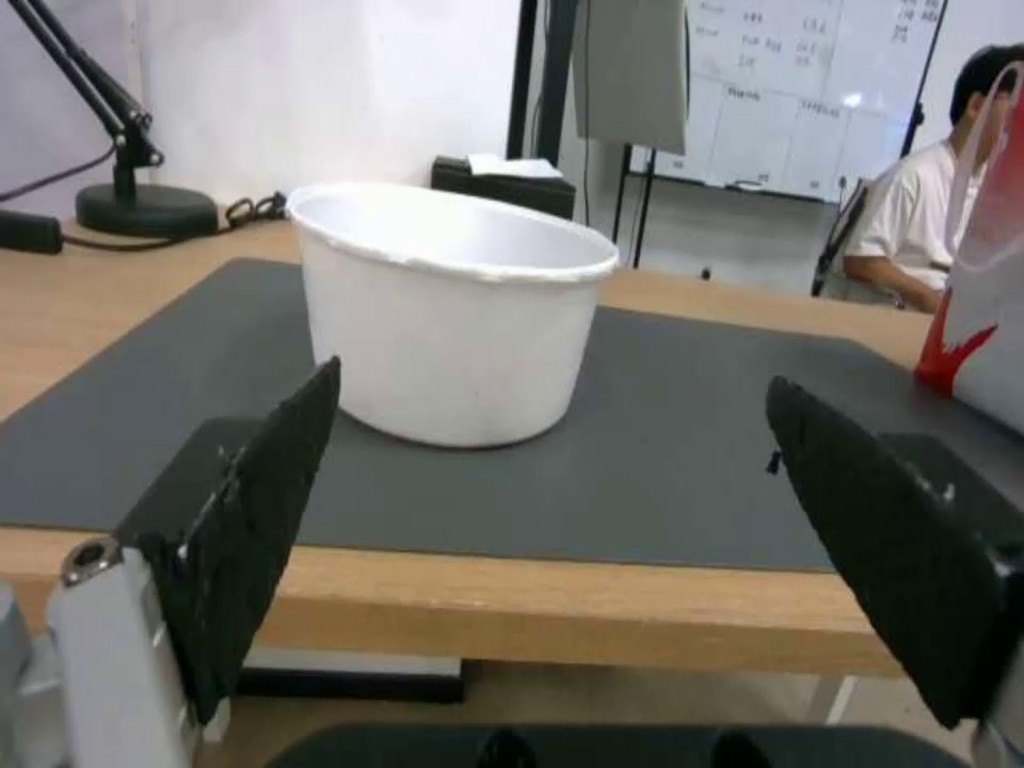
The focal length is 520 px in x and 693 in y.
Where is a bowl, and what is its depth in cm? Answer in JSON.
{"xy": [447, 315], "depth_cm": 28.8}
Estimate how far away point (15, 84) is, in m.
0.706
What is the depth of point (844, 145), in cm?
282.3
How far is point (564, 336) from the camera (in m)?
0.334
